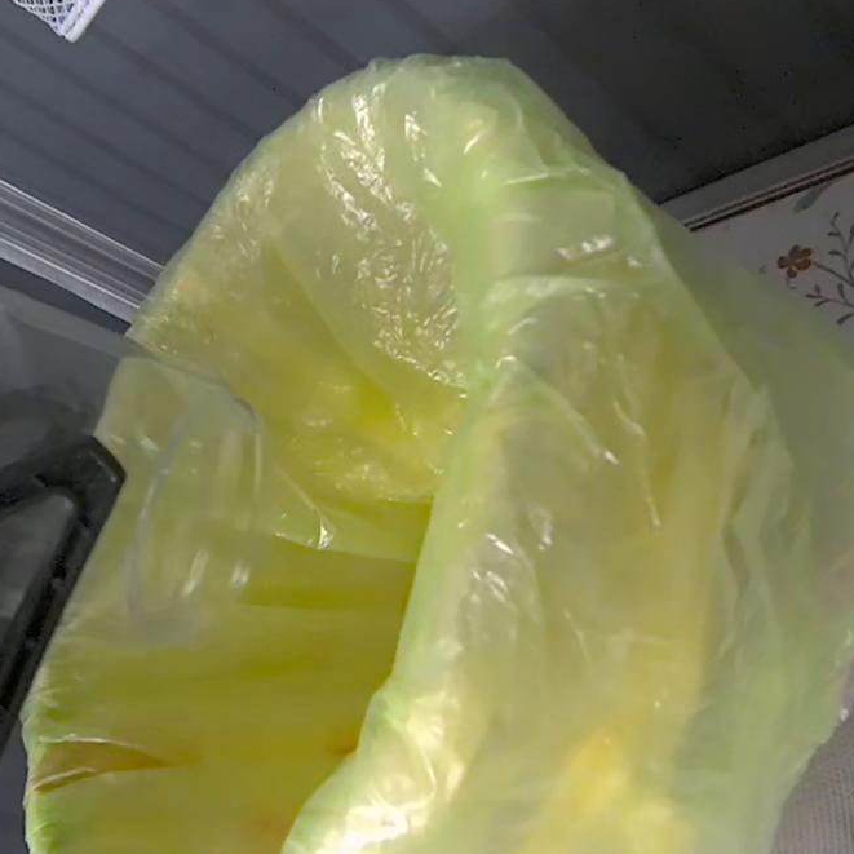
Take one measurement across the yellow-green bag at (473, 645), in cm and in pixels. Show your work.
Actual span ≈ 19.2 cm
Edge pixels: (106, 413), (771, 833)
Apparent span = √((771 − 106)² + (833 − 413)²) = 787 px
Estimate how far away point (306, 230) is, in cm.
31.7
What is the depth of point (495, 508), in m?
0.164
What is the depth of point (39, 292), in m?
0.781
